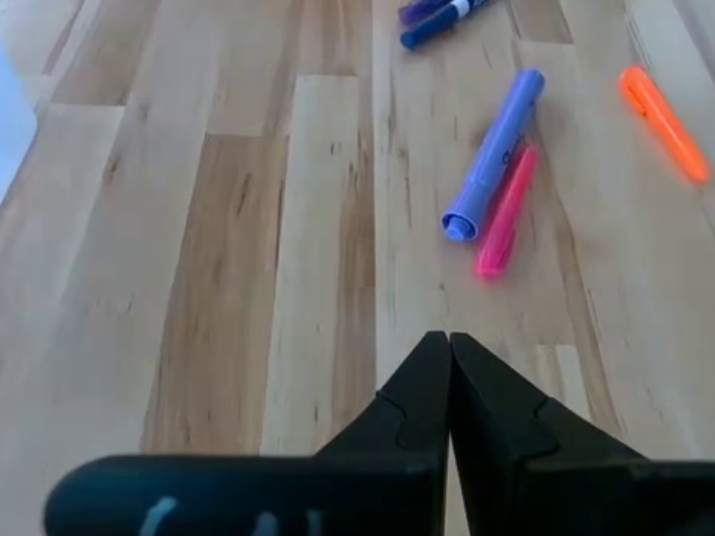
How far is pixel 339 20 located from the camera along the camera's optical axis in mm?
319

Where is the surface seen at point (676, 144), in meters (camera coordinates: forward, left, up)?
(0.263, -0.181, 0.071)

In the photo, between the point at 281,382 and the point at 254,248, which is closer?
the point at 281,382

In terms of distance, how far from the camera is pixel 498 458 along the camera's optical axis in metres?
0.067

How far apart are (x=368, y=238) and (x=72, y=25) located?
8.98 inches

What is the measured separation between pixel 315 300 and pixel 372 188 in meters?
0.067

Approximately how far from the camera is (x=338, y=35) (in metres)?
0.311

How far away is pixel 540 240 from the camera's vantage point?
0.237m

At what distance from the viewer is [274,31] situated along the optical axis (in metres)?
0.312

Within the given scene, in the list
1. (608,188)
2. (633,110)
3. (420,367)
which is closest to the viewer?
(420,367)

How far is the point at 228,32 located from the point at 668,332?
0.971 ft

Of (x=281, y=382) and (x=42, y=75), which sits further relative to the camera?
(x=42, y=75)

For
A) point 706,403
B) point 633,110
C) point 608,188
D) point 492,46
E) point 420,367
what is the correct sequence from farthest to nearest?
point 492,46, point 633,110, point 608,188, point 706,403, point 420,367

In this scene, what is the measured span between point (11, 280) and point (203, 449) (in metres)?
0.115

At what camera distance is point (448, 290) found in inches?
8.78

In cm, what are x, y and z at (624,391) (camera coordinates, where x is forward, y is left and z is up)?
(19.9, -11.4, -5.3)

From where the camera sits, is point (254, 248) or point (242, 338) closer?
point (242, 338)

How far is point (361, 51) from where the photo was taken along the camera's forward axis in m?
0.304

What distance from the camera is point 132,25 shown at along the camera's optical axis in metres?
0.312

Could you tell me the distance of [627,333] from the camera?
212mm

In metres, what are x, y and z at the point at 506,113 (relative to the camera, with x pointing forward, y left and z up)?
(0.260, -0.080, 0.083)

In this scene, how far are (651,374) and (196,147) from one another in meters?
0.244

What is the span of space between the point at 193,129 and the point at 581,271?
0.693 feet
